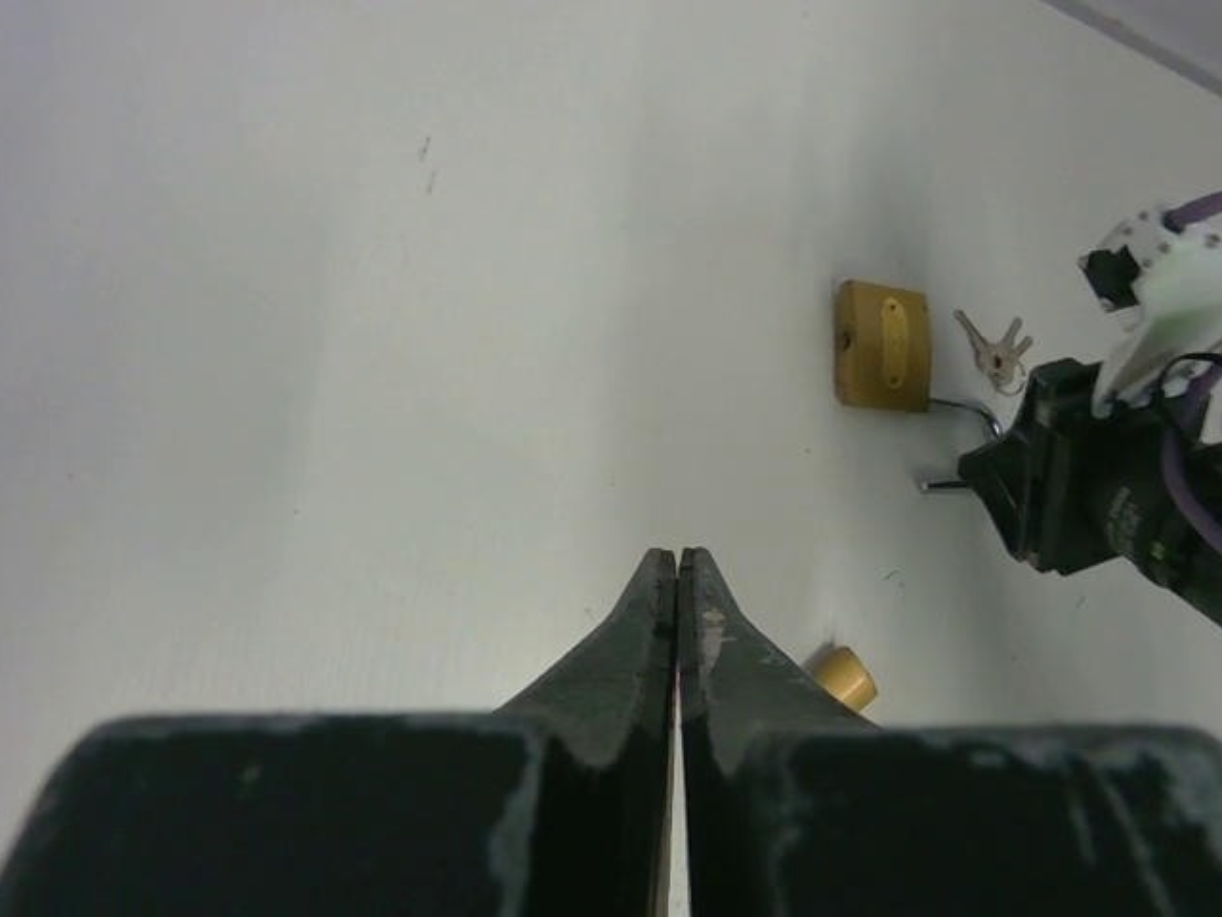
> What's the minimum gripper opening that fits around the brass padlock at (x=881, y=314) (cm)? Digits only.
5.3
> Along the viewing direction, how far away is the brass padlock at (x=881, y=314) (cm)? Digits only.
43.6
